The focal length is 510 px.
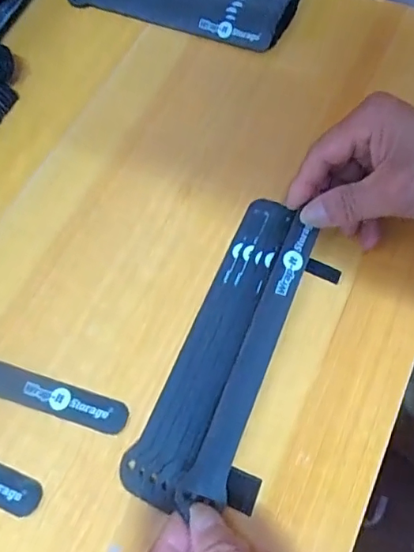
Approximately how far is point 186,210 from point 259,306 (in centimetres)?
9.2

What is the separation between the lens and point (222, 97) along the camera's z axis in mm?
412

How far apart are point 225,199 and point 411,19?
0.814 feet

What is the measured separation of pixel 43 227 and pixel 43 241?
0.043 ft

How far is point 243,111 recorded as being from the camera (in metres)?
0.411

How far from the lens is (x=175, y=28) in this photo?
436 millimetres

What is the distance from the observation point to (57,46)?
1.461 feet

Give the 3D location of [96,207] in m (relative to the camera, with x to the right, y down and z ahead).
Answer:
(-0.081, -0.051, 0.378)

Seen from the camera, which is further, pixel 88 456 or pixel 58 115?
pixel 58 115

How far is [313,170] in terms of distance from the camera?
31.1 cm

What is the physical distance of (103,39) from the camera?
44.7cm

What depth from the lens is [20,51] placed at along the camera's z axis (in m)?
0.440

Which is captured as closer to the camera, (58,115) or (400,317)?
(400,317)

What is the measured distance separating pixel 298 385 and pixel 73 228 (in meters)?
0.189

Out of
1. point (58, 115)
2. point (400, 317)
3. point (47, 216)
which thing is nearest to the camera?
point (400, 317)

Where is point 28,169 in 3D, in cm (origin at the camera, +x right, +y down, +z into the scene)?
(-14.0, -8.4, 40.4)

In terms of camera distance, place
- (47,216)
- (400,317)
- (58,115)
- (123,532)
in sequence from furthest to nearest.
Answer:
(58,115) → (47,216) → (400,317) → (123,532)

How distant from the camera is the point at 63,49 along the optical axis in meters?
0.445

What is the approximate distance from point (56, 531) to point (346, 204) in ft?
0.818

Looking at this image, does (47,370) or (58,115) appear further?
(58,115)

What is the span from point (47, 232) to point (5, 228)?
31 mm

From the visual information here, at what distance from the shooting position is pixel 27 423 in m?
0.318

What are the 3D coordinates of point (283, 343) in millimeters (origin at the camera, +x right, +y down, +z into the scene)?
(48, 42, 320)
